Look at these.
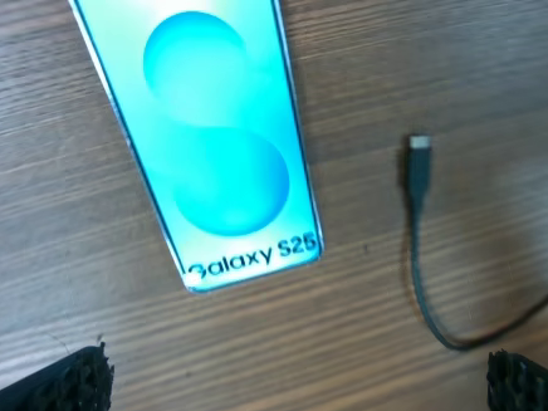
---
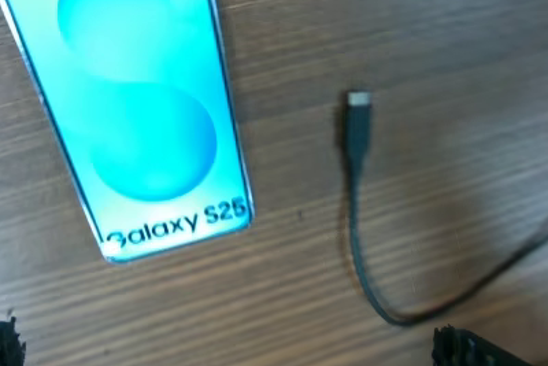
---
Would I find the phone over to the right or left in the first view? Left.
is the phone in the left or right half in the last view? Left.
